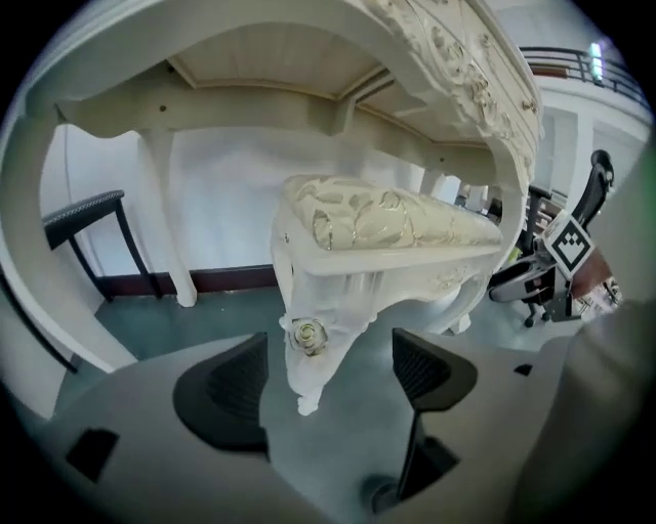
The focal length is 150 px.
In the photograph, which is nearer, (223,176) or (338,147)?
(223,176)

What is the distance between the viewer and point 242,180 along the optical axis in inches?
14.96

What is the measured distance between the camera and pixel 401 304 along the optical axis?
2.029ft

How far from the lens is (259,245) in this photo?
1.646 feet

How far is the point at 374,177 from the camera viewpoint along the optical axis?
53.7cm

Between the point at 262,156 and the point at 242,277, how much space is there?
0.415m

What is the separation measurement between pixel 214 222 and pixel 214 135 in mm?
249

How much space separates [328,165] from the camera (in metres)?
0.450

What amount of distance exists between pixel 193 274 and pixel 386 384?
711mm

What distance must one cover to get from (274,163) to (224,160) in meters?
0.138

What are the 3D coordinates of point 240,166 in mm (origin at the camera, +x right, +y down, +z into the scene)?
(-253, -262, 355)

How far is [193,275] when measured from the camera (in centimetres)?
43.9

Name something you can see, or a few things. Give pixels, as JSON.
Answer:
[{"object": "carved leg", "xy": [311, 343]}]

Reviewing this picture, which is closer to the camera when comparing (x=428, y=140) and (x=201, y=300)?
(x=428, y=140)

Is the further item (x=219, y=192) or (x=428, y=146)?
(x=428, y=146)

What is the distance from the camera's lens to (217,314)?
431 mm

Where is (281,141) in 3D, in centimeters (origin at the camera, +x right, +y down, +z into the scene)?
(-13.9, -33.1, 35.8)

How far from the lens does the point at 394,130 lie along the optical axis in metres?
0.374
